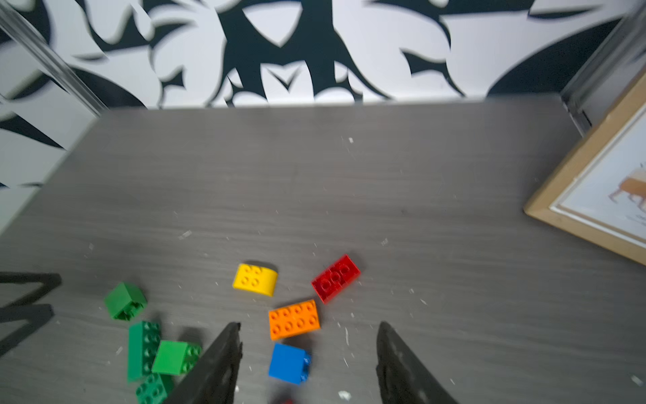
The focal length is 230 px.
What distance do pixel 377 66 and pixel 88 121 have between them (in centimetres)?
84.5

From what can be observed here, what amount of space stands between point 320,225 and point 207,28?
1.517 ft

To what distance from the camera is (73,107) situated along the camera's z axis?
66.3 cm

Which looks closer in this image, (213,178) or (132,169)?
(213,178)

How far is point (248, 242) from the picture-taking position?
36.6 cm

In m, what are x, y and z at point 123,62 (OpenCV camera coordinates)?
(-0.471, -0.331, 0.566)

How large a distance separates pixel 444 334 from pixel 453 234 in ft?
0.41

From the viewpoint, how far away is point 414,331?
0.27 meters

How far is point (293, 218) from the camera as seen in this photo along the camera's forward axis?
37.6 centimetres

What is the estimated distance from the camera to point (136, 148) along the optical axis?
0.54 metres

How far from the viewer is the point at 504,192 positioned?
1.127 feet

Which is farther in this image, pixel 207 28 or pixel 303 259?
pixel 207 28

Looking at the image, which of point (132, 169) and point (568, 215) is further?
point (132, 169)

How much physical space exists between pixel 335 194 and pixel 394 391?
31.8 cm

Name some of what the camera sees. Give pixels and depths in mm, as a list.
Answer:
- orange brick (293, 320): 282 mm

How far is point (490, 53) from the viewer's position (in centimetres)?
43.4

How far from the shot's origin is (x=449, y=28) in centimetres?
41.8

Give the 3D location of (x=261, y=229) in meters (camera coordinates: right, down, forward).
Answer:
(-0.082, 0.039, 0.375)
